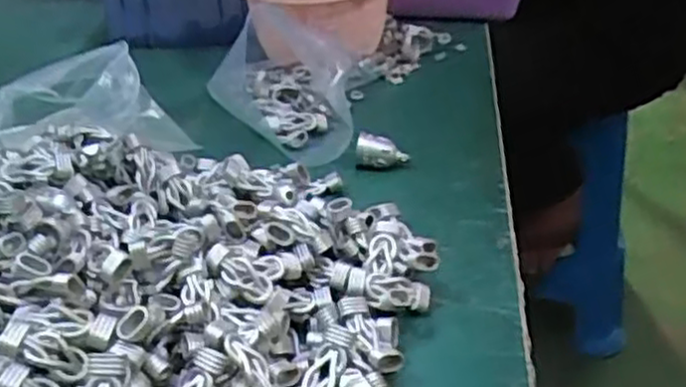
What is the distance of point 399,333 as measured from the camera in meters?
0.390

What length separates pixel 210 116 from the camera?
0.617 m

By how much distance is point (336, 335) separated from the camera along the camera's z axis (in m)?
0.350

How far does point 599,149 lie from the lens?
1.190 metres

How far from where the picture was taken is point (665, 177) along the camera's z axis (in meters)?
1.745

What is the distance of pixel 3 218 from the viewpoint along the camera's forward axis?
36.4cm

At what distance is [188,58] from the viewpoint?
760 millimetres

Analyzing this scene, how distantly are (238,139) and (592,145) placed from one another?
74.8 cm

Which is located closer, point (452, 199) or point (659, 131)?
point (452, 199)

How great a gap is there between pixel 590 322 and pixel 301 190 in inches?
40.97

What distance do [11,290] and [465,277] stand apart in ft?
0.788

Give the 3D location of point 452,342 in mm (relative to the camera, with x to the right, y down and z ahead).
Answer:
(56, 77, 391)

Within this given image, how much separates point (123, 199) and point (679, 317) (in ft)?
4.486

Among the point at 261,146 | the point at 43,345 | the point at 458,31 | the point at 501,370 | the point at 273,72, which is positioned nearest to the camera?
the point at 43,345

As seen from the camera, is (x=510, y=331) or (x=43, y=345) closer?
(x=43, y=345)

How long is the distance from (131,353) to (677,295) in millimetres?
1441

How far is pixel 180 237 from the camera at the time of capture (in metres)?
0.363

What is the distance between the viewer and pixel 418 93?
0.643 m

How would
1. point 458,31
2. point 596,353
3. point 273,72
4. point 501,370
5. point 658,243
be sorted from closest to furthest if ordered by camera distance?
1. point 501,370
2. point 273,72
3. point 458,31
4. point 596,353
5. point 658,243

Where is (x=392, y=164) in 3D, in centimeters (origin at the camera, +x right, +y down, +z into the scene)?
(3.5, -2.0, 53.4)

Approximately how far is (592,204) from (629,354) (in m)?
0.343

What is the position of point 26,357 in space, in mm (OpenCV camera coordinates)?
(-126, 65, 295)

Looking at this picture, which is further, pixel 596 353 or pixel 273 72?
pixel 596 353
